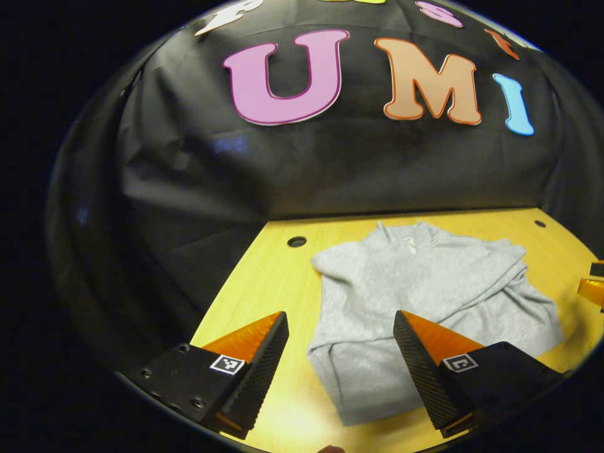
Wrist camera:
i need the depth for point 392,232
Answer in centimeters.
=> 45.6 centimeters or so.
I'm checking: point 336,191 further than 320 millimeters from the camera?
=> Yes
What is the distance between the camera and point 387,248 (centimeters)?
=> Roughly 39.5 centimeters.
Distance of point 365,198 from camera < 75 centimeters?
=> Yes
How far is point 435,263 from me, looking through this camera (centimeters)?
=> Depth: 31.5 centimeters.
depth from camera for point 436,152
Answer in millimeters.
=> 411 millimeters from the camera.
